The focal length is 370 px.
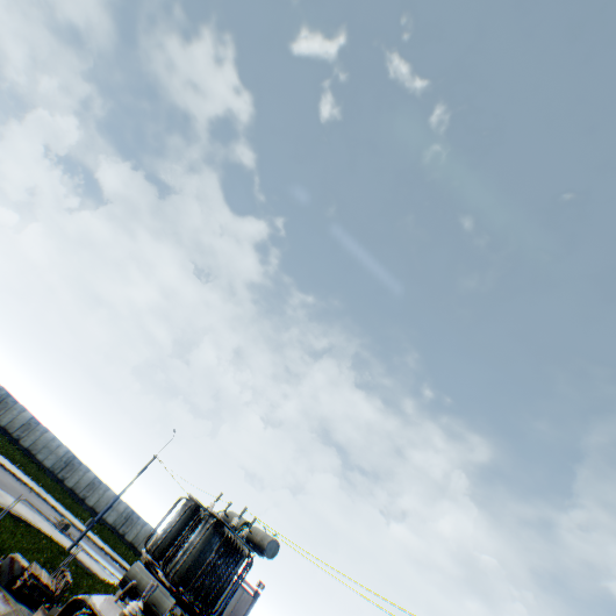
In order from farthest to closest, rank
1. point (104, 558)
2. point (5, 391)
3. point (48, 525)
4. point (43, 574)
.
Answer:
point (5, 391) > point (104, 558) > point (48, 525) > point (43, 574)

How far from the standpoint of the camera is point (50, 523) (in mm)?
29086

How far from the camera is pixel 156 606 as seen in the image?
38.6 ft

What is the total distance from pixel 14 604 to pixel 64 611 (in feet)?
23.6

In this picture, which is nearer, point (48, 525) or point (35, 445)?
point (48, 525)

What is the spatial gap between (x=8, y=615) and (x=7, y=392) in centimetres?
3915

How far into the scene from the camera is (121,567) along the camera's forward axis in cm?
3708

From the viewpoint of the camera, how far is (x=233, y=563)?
50.9 ft

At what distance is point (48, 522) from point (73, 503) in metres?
17.1

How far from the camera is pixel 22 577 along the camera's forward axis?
51.4ft

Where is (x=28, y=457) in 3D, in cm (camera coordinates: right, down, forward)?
(-3232, 1697, 4240)

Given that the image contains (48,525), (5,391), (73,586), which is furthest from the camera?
(5,391)

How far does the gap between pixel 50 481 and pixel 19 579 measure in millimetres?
31980

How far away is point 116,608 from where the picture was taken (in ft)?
35.1

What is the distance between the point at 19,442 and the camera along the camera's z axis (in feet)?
143

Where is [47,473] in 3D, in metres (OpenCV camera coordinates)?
(-31.87, 19.88, 44.95)

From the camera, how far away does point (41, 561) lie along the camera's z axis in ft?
62.6

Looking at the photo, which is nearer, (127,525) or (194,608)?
(194,608)

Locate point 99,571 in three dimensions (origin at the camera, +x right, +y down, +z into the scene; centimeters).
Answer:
(-1575, 1954, 2824)

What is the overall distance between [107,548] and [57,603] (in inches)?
1056

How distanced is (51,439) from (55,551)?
93.9ft

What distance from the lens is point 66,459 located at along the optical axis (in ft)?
152

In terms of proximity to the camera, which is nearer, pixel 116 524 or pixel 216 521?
pixel 216 521
